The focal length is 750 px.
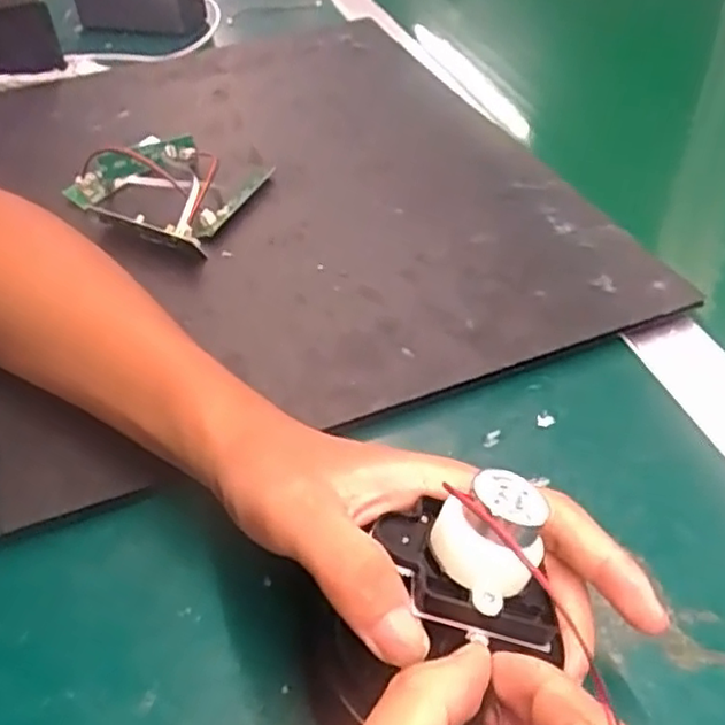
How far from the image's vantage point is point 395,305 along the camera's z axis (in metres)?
0.41

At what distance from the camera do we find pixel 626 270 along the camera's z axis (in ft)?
1.35

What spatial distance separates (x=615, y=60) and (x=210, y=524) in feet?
2.99

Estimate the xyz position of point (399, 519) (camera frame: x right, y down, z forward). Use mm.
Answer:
(11, 48, 230)

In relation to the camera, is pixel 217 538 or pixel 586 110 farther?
pixel 586 110

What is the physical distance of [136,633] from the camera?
0.29 m

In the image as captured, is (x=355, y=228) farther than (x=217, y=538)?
Yes

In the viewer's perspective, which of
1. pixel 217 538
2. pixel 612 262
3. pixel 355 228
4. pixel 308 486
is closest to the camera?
pixel 308 486

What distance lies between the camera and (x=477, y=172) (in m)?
0.49

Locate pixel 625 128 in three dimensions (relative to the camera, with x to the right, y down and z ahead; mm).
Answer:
(391, -348, 1118)

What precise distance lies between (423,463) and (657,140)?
0.99 metres

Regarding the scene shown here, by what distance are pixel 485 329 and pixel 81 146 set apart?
1.179ft

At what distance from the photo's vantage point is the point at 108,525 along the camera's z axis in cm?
32.6

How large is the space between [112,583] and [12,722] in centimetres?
5.9

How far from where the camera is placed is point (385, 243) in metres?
0.46

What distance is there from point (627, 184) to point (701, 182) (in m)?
0.12

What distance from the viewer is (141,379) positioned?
1.023ft

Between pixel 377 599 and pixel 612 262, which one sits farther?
pixel 612 262

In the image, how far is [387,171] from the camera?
51.3 centimetres

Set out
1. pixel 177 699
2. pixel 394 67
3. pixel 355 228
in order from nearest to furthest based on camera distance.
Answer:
pixel 177 699 < pixel 355 228 < pixel 394 67

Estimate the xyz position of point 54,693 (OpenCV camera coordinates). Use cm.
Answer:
(-11.2, 12.1, 27.5)

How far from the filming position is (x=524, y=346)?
37.4cm

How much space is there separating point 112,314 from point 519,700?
0.24 metres
